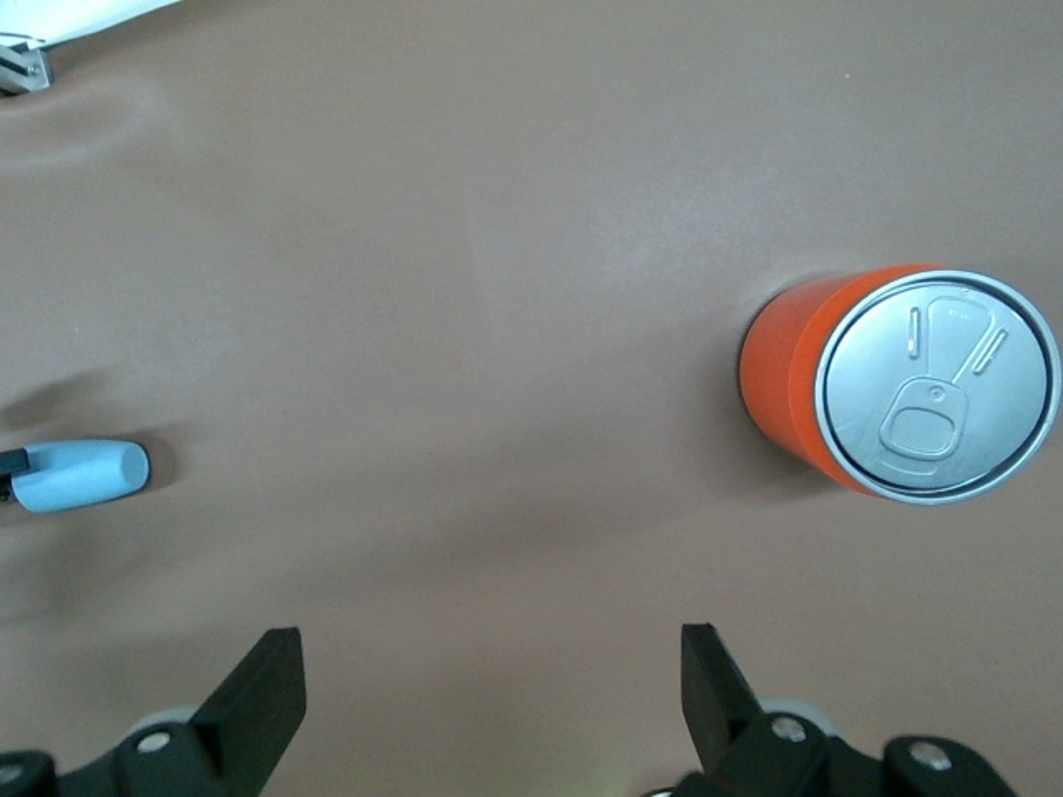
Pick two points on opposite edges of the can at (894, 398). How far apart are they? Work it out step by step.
Actual size ~ 16.5 cm
Edge pixels: (872, 494), (927, 263)
Size in the image = sqrt((927 - 872)**2 + (494 - 263)**2) = 237 px
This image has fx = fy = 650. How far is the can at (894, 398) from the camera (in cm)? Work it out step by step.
Depth = focal length * actual size / size in the image = 650 * 16.5 / 237 = 45.3 cm
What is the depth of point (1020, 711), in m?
0.676
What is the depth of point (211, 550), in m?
0.747
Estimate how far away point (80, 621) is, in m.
0.782
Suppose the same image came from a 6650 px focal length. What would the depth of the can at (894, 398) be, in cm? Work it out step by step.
Depth = focal length * actual size / size in the image = 6650 * 16.5 / 237 = 463.0 cm
